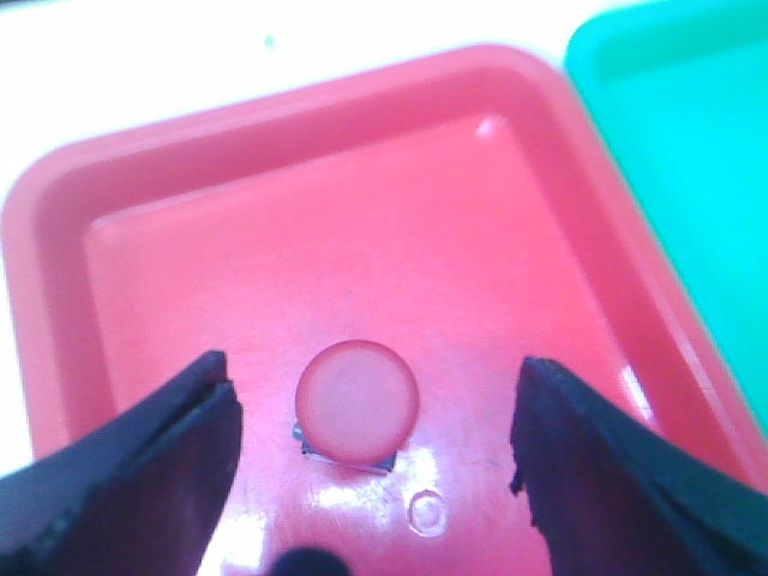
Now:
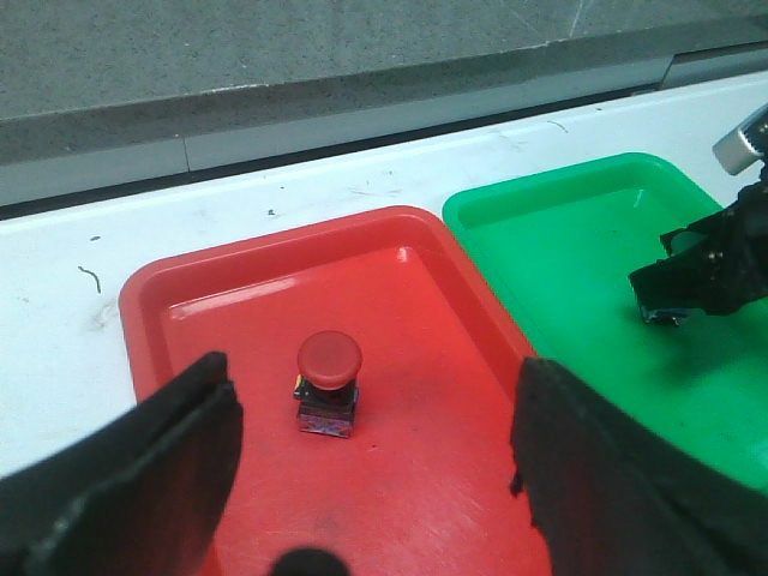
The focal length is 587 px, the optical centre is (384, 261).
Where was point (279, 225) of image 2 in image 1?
[281, 68]
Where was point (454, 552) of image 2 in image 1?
out of view
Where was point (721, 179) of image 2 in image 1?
out of view
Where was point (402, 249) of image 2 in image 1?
[488, 117]
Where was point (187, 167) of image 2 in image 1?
out of view
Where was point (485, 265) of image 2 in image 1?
[640, 165]
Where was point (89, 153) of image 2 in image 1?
out of view
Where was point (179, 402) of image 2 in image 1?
on the gripper
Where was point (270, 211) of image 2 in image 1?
[267, 43]
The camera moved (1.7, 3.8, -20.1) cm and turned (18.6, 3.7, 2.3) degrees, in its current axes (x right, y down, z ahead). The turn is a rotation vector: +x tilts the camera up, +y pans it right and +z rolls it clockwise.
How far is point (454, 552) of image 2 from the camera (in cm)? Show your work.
In image 1: out of view, so can't triangulate
Depth ≈ 35.2 cm
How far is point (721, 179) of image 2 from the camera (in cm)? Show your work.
In image 1: out of view, so can't triangulate
Depth ≈ 63.4 cm
